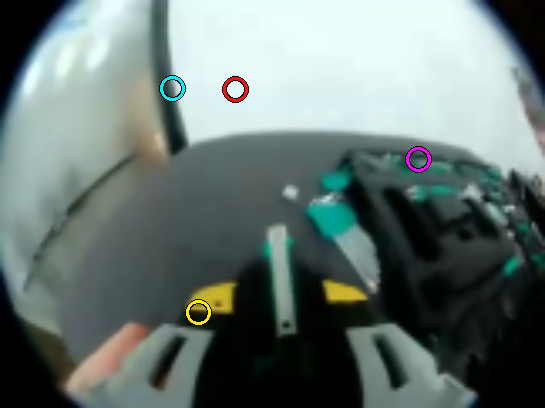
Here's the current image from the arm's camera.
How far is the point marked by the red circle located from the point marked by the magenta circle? ~53.0 centimetres
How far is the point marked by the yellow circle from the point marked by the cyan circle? ~67.8 centimetres
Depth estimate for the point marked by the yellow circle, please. ~7.1 centimetres
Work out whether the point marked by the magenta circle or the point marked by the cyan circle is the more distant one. The point marked by the cyan circle
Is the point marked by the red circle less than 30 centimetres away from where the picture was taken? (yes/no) No
